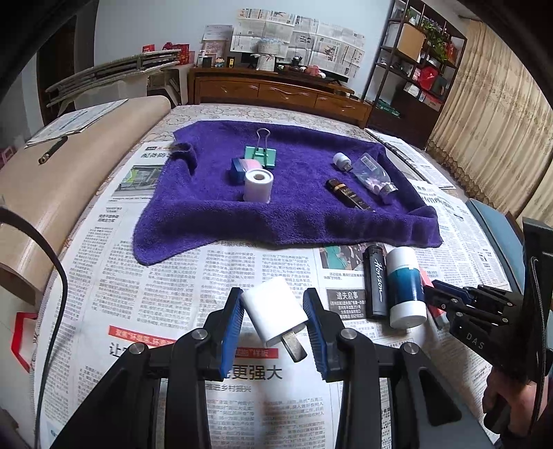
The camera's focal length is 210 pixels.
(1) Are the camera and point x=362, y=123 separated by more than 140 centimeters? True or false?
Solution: True.
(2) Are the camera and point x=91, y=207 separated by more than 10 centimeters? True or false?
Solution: True.
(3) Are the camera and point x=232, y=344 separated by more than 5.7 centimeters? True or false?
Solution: True.
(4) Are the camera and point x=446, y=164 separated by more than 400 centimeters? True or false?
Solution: False.
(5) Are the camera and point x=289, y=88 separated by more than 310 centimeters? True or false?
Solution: False.
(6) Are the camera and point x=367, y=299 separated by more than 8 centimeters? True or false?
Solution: True.
